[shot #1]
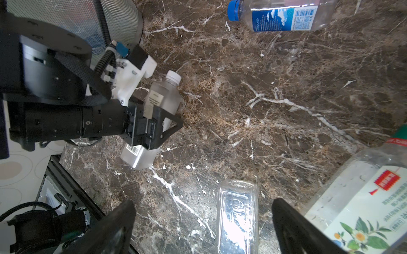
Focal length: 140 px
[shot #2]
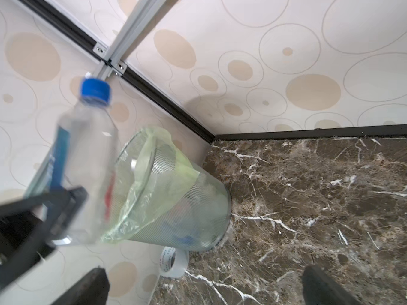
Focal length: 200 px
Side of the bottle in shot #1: right.
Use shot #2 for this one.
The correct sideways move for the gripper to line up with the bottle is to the left.
